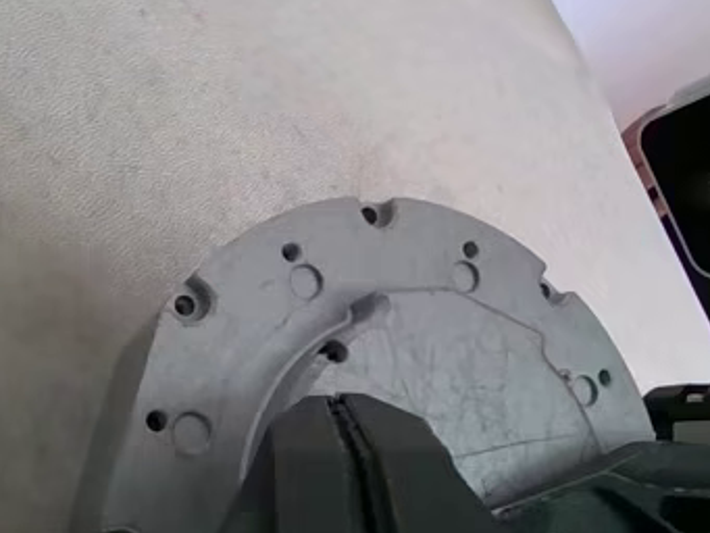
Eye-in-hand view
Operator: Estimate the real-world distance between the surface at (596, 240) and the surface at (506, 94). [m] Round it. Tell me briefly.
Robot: The surface at (506, 94) lies at a distance from the surface at (596, 240) of about 0.09 m.
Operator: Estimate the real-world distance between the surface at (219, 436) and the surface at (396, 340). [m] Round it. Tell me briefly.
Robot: The surface at (396, 340) lies at a distance from the surface at (219, 436) of about 0.03 m.
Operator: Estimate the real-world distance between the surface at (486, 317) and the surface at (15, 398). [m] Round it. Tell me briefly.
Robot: The surface at (15, 398) lies at a distance from the surface at (486, 317) of about 0.08 m.
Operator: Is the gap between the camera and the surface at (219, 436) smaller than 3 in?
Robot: no
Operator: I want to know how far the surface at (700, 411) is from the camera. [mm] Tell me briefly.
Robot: The surface at (700, 411) is at a depth of 159 mm.
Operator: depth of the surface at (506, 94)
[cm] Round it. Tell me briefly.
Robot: Looking through the camera, the surface at (506, 94) is about 42 cm away.
